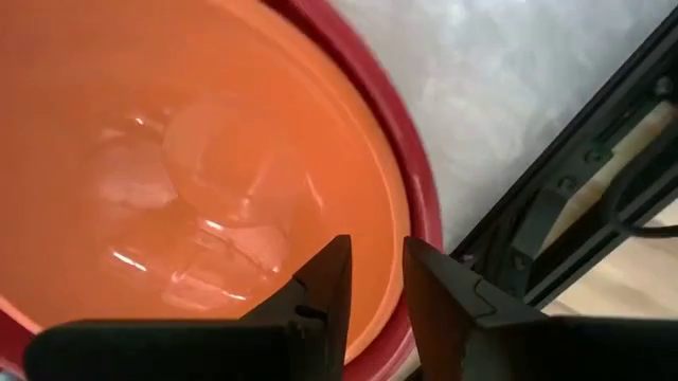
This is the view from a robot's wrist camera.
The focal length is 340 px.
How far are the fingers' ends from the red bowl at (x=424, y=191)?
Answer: Distance from the claw tips to the red bowl at (x=424, y=191) is estimated at 4.0 centimeters.
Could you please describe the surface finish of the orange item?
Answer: It is smooth and glossy, with bright reflections on it.
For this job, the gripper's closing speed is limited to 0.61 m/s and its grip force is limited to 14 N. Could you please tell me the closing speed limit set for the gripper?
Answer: 0.61 m/s
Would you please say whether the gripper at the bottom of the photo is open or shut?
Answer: The gripper is open, with a gap between its tips.
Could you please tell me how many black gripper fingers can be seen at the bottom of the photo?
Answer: Two fingers
